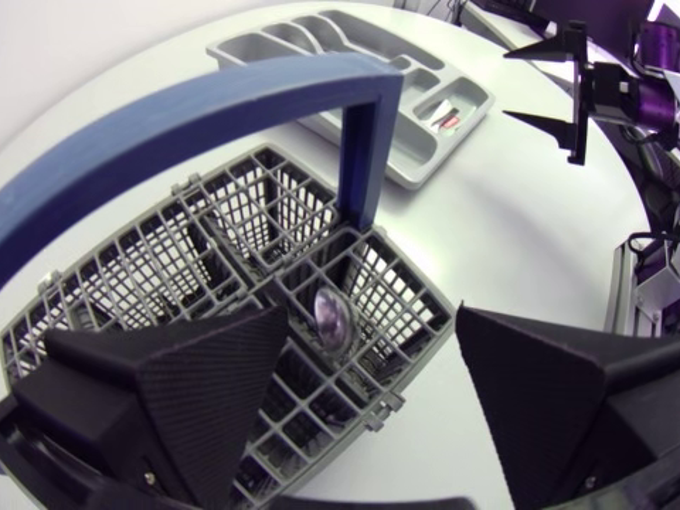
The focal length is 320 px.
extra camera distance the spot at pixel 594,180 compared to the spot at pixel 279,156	23.3 centimetres
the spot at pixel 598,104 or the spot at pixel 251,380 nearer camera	the spot at pixel 251,380
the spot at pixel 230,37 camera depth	37.3 centimetres
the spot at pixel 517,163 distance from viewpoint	39.3 centimetres
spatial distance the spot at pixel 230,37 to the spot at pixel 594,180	63.5 centimetres
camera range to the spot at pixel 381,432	21.7 centimetres
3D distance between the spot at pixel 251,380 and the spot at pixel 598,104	31.2 centimetres
